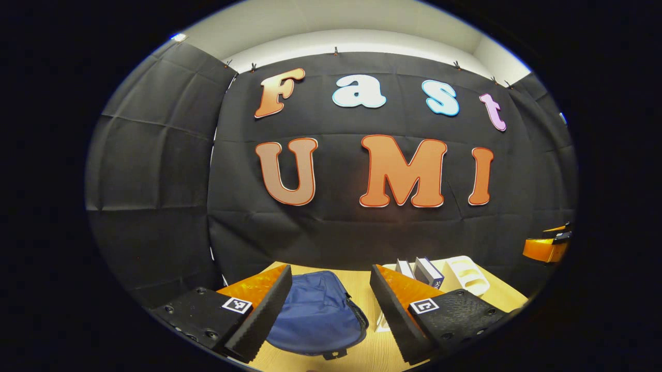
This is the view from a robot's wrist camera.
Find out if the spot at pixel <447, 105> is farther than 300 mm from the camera Yep
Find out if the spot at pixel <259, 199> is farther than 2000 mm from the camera Nope
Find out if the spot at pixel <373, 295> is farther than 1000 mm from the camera Nope
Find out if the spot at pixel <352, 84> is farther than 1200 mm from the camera Nope
